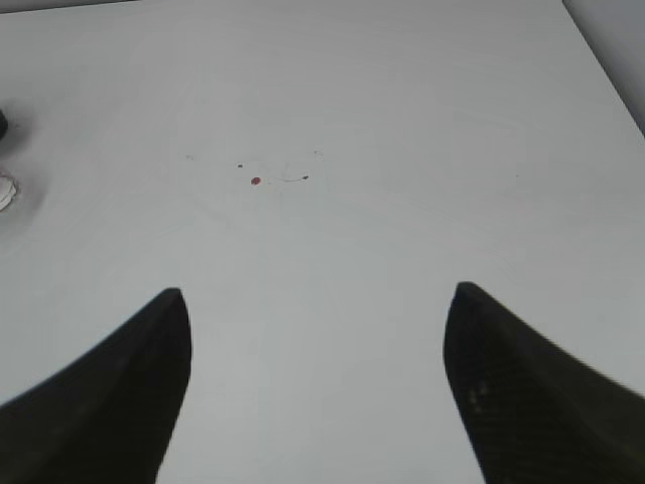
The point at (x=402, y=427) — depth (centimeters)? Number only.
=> 31.0
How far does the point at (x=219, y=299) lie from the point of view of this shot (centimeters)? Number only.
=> 37.2
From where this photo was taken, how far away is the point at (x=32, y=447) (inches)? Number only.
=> 2.4
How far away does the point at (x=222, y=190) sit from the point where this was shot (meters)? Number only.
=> 0.437
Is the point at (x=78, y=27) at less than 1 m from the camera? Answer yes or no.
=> Yes.
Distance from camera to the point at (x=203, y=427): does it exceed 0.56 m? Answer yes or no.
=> No.
